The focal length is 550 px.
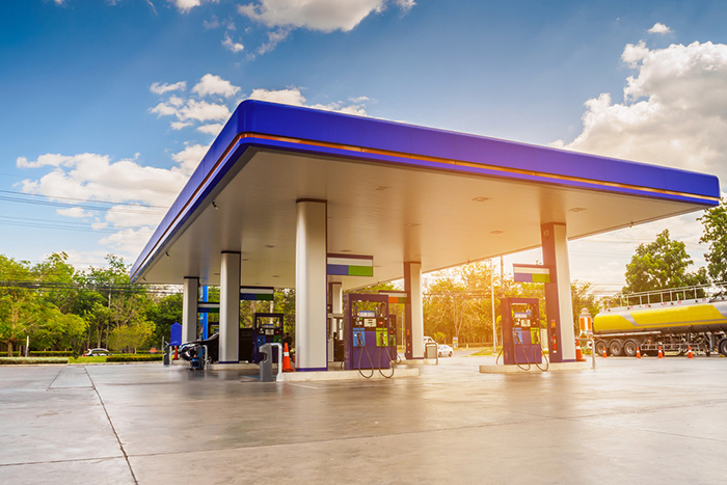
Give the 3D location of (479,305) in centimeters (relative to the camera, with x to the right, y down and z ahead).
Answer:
(1371, 750, 6494)

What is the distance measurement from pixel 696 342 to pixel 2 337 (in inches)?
1920

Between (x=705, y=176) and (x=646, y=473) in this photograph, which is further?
(x=705, y=176)

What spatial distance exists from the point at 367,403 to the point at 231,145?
20.2 feet

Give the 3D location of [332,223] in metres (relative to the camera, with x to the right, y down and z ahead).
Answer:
(-1.08, -0.66, 19.42)

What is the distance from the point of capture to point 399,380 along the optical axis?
1470 cm

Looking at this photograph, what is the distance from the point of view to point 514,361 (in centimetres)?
1811

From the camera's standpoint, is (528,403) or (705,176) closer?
(528,403)

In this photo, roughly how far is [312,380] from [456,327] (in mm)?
51719

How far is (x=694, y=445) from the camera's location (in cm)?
484

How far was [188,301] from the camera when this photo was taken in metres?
30.8

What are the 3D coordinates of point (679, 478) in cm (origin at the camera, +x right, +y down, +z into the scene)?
(215, 160, 372)

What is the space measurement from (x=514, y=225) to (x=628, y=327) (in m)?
16.2

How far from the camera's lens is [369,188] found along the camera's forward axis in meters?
14.9

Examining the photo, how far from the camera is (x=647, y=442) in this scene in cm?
496

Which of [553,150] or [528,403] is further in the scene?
[553,150]

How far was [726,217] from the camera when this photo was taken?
44844 millimetres

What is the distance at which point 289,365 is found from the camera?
16312mm

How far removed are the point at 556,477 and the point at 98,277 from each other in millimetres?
83014

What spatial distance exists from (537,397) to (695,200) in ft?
34.4

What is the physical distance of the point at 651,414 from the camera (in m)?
6.80

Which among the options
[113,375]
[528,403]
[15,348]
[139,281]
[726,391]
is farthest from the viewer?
[15,348]

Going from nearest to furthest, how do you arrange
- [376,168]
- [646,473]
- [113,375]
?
1. [646,473]
2. [376,168]
3. [113,375]
